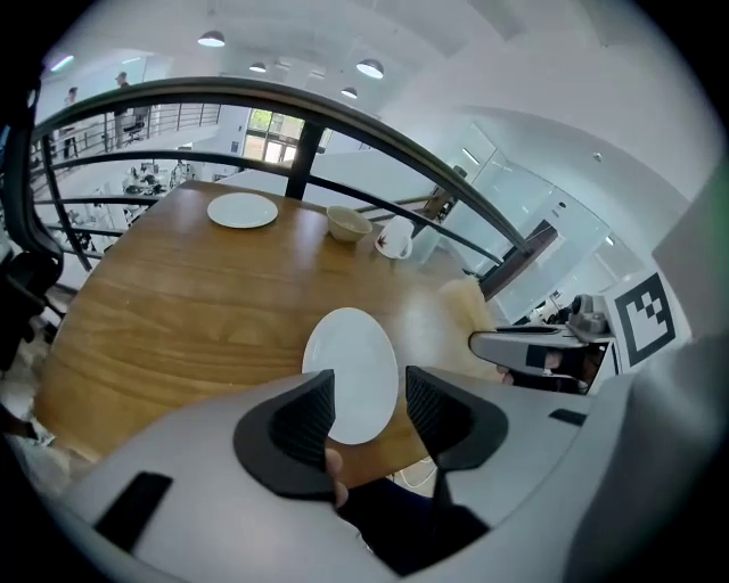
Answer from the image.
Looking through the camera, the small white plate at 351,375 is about 21 cm away.
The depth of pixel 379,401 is 19 cm.
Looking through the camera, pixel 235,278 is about 22 cm away.
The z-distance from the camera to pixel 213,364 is 14 cm.
